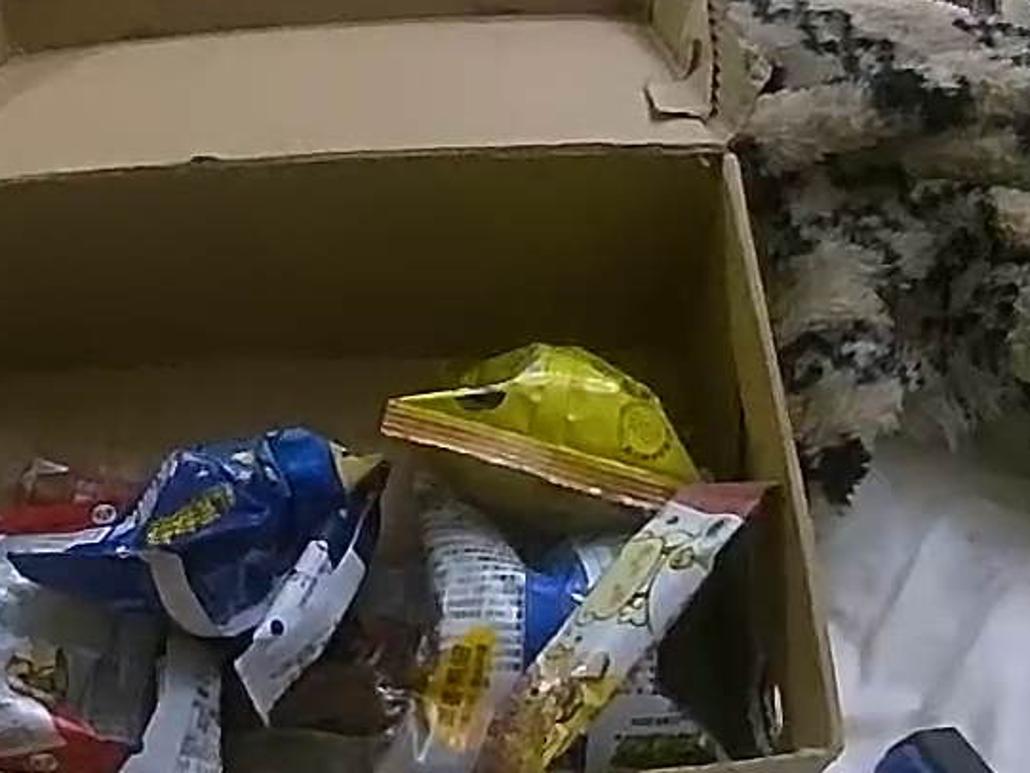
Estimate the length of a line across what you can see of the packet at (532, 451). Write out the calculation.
Physical size: about 6.4 cm
Edges: (448, 486), (658, 400)
Size in pixels = sqrt((658 - 448)^2 + (486 - 400)^2) = 227 px
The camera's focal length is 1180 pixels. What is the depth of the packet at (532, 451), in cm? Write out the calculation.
Depth = focal length * physical size / size in pixels = 1180 * 6.4 / 227 = 33.3 cm
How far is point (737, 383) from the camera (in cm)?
31.6
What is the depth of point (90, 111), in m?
0.39
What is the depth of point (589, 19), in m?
0.46
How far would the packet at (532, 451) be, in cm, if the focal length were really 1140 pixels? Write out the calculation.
Depth = focal length * physical size / size in pixels = 1140 * 6.4 / 227 = 32.1 cm
